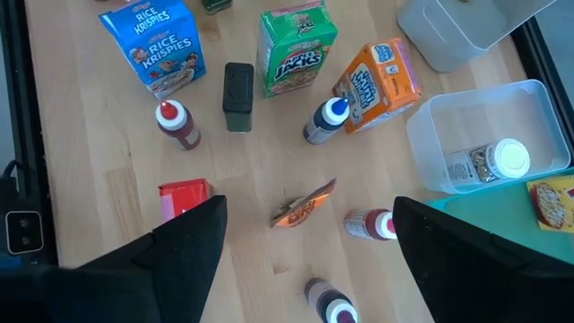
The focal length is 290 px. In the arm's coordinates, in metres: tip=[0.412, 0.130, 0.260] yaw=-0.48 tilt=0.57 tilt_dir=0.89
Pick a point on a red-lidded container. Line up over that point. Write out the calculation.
Red-lidded container: at (369, 224)
Going straight down, the gripper lands at: (267, 215)
Gap right in the image ~ 0.107 m
Gap up in the image ~ -0.010 m
Image right, in the arm's axes = (cos(yaw), sin(yaw)) = (cos(-0.48), sin(-0.48)) = (0.887, -0.462)
Image up, in the arm's axes = (-sin(yaw), cos(yaw)) = (0.462, 0.887)
Move = gap right * image right + gap up * image up = 0.107 * (0.887, -0.462) + (-0.010) * (0.462, 0.887) = (0.090, -0.058) m
Target = tip + move = (0.412, 0.130) + (0.090, -0.058) = (0.502, 0.072) m
Length of the move = sqrt(0.090**2 + (-0.058)**2) = 0.107 m
Lined up to begin with (within 0.02 m)? 0.107 >= 0.02, so no
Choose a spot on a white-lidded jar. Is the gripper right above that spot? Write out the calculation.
White-lidded jar: at (493, 161)
Going straight down, the gripper lands at: (267, 215)
Gap right in the image ~ 0.242 m
Gap up in the image ~ 0.056 m
Image right, in the arm's axes = (cos(yaw), sin(yaw)) = (cos(-0.48), sin(-0.48)) = (0.887, -0.462)
Image up, in the arm's axes = (-sin(yaw), cos(yaw)) = (0.462, 0.887)
Move = gap right * image right + gap up * image up = 0.242 * (0.887, -0.462) + 0.056 * (0.462, 0.887) = (0.241, -0.062) m
Target = tip + move = (0.412, 0.130) + (0.241, -0.062) = (0.653, 0.068) m
Length of the move = sqrt(0.241**2 + (-0.062)**2) = 0.249 m
Lined up (within 0.02 m)? 0.249 >= 0.02, so no
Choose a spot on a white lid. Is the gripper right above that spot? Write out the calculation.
White lid: at (172, 124)
Going straight down, the gripper lands at: (267, 215)
Gap right in the image ~ -0.100 m
Gap up in the image ~ 0.086 m
Image right, in the arm's axes = (cos(yaw), sin(yaw)) = (cos(-0.48), sin(-0.48)) = (0.887, -0.462)
Image up, in the arm's axes = (-sin(yaw), cos(yaw)) = (0.462, 0.887)
Move = gap right * image right + gap up * image up = -0.100 * (0.887, -0.462) + 0.086 * (0.462, 0.887) = (-0.049, 0.122) m
Target = tip + move = (0.412, 0.130) + (-0.049, 0.122) = (0.363, 0.252) m
Length of the move = sqrt((-0.049)**2 + 0.122**2) = 0.131 m
Lined up (within 0.02 m)? 0.131 >= 0.02, so no
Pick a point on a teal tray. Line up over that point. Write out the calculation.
Teal tray: at (495, 209)
Going straight down, the gripper lands at: (267, 215)
Gap right in the image ~ 0.334 m
Gap up in the image ~ 0.008 m
Image right, in the arm's axes = (cos(yaw), sin(yaw)) = (cos(-0.48), sin(-0.48)) = (0.887, -0.462)
Image up, in the arm's axes = (-sin(yaw), cos(yaw)) = (0.462, 0.887)
Move = gap right * image right + gap up * image up = 0.334 * (0.887, -0.462) + 0.008 * (0.462, 0.887) = (0.300, -0.147) m
Target = tip + move = (0.412, 0.130) + (0.300, -0.147) = (0.712, -0.017) m
Length of the move = sqrt(0.300**2 + (-0.147)**2) = 0.334 m
Lined up to begin with (within 0.02 m)? 0.334 >= 0.02, so no
